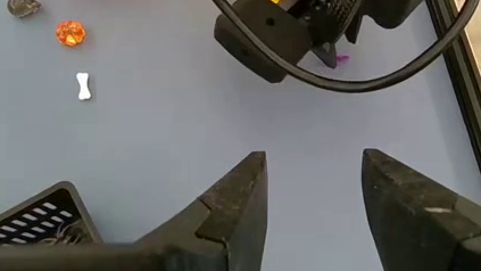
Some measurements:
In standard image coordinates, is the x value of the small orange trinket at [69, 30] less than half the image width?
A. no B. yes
B
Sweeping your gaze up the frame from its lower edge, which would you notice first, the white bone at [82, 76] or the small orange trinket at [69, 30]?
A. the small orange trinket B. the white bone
B
